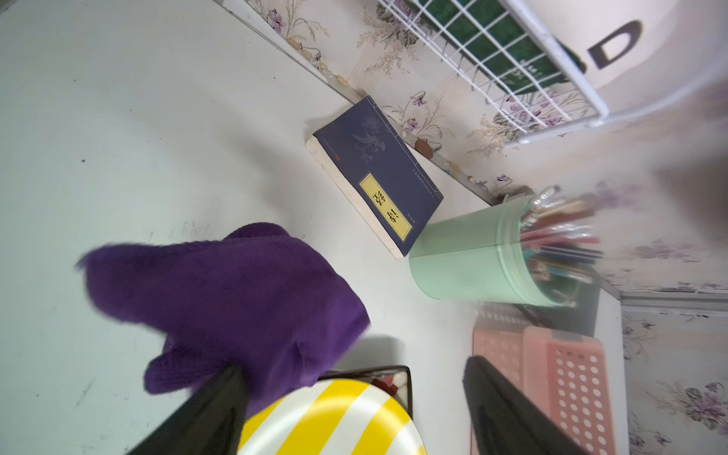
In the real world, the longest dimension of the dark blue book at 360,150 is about 18.3 cm.
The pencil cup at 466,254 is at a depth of 27.3 cm.
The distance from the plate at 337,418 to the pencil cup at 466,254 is 20.5 cm.
